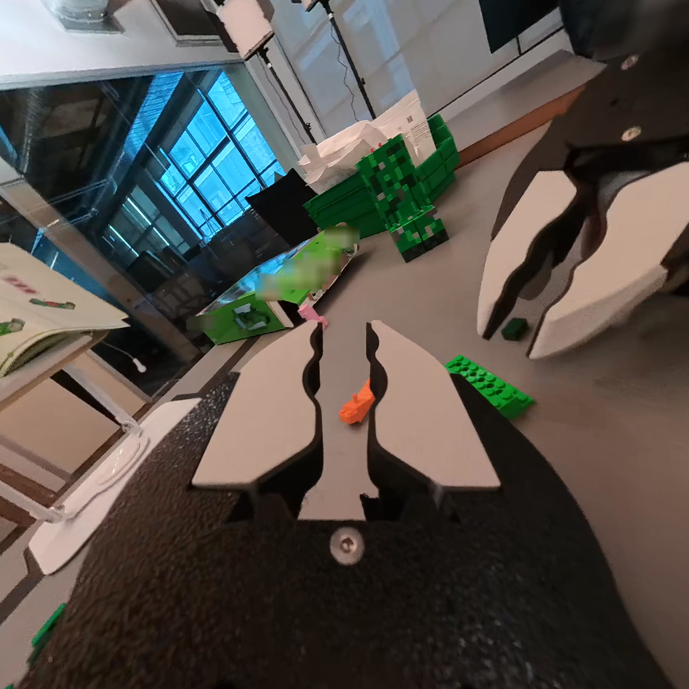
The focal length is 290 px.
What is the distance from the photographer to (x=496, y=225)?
0.166m

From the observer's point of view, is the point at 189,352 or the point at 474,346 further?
the point at 189,352

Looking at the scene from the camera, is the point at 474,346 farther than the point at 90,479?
No

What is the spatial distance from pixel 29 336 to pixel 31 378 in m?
0.050

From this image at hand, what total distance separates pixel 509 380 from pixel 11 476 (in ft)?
8.520

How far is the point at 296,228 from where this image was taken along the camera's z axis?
4.742 feet

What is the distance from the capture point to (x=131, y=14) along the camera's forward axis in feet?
8.300

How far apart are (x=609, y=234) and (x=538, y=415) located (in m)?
0.092

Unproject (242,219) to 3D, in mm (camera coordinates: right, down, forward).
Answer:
(-1439, -1774, 4089)

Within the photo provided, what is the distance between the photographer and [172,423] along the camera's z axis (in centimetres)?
41.8

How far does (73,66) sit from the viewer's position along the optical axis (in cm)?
215.5

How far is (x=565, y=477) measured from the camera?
5.11 inches

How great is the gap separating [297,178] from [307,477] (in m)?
1.807

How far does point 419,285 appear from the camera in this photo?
350 mm

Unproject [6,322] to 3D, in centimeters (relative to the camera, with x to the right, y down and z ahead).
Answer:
(-36.7, -2.4, 31.3)

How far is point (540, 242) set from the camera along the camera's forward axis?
0.491 feet

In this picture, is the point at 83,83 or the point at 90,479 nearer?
the point at 90,479

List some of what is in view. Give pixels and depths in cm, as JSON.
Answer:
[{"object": "small dark green brick", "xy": [515, 329], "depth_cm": 20.2}, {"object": "bright green studded plate", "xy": [488, 385], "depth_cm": 18.4}, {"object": "green set box", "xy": [242, 322], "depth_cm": 52.6}, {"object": "grey desk", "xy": [596, 447], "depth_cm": 13.2}, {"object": "open instruction booklet", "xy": [41, 317], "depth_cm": 35.0}]
